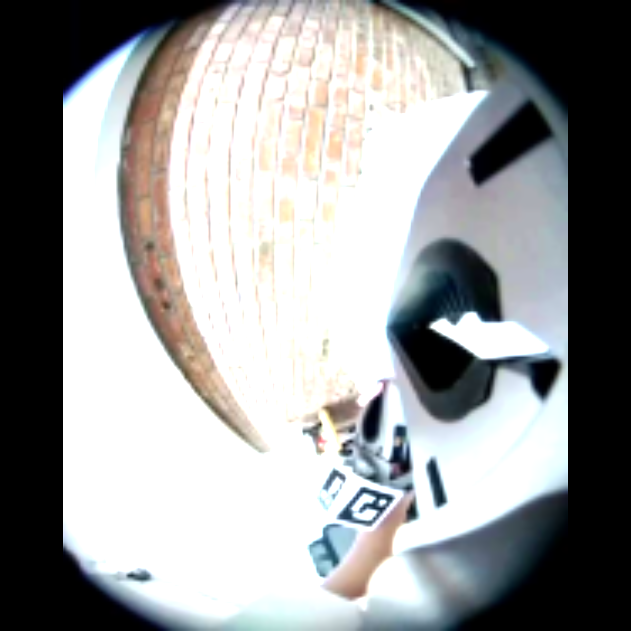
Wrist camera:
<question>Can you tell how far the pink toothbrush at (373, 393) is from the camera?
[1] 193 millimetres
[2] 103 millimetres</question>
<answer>[1] 193 millimetres</answer>
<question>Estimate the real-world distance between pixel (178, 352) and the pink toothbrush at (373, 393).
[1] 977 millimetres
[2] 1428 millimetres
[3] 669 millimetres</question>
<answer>[3] 669 millimetres</answer>
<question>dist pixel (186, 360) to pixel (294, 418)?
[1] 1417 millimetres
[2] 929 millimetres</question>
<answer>[2] 929 millimetres</answer>
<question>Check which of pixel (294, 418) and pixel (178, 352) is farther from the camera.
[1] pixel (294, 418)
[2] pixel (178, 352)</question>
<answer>[1] pixel (294, 418)</answer>
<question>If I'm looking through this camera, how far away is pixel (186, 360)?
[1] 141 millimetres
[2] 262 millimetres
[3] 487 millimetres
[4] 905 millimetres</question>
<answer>[3] 487 millimetres</answer>
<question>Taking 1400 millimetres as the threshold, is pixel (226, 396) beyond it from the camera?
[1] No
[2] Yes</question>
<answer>[1] No</answer>
